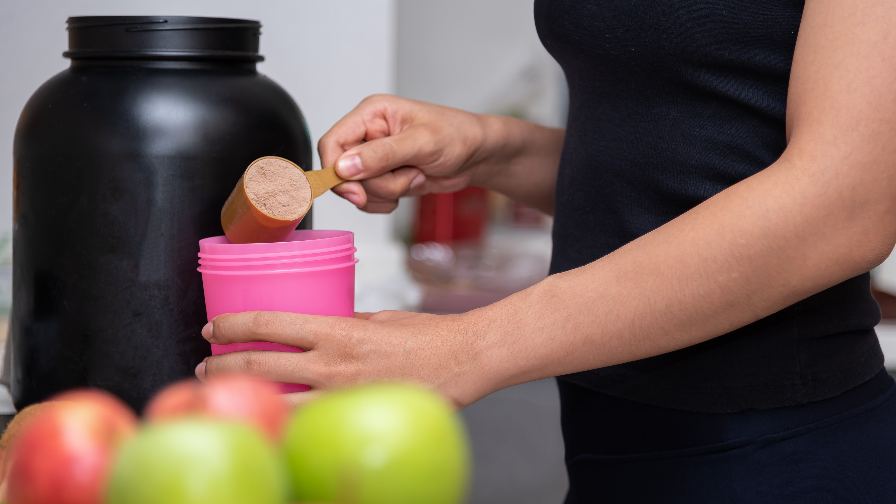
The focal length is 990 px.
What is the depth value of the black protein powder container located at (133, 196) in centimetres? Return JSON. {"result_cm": 72.8}
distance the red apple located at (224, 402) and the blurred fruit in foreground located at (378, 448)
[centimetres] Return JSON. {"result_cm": 7.3}
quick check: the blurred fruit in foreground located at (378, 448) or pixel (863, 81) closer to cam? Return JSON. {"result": "blurred fruit in foreground located at (378, 448)"}
